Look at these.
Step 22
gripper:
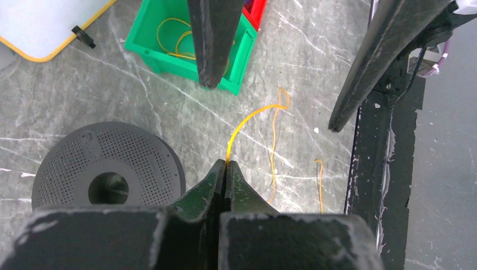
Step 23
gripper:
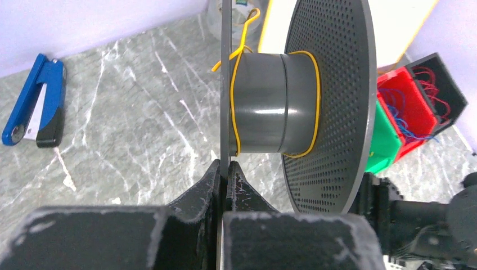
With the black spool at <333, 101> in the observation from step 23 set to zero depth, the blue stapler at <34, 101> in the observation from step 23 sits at 24cm.
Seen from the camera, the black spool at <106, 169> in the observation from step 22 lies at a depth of 34cm.
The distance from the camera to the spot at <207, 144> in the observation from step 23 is 46cm.
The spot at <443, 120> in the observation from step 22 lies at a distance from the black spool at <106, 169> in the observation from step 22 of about 60cm.
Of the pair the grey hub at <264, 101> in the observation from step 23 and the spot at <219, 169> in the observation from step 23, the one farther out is the grey hub at <264, 101> in the observation from step 23.
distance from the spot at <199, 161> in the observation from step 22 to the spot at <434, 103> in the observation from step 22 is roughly 47cm
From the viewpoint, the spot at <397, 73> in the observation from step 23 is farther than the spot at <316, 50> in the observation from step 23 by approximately 37cm.
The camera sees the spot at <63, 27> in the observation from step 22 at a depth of 39cm.
